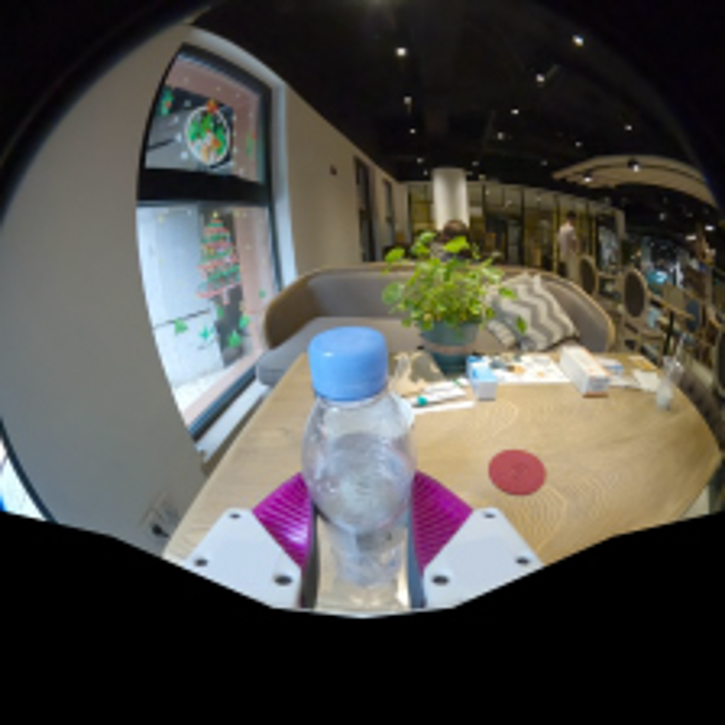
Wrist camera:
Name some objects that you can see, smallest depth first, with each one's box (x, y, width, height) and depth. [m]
1. red round coaster: [489, 450, 58, 45], 0.327 m
2. white tissue box: [560, 346, 48, 52], 0.483 m
3. white tissue box: [466, 359, 32, 42], 0.509 m
4. green potted plant: [382, 230, 133, 142], 0.542 m
5. patterned cushion: [492, 275, 87, 78], 1.193 m
6. patterned cushion: [485, 320, 33, 30], 1.329 m
7. gray sofa: [256, 262, 359, 123], 1.625 m

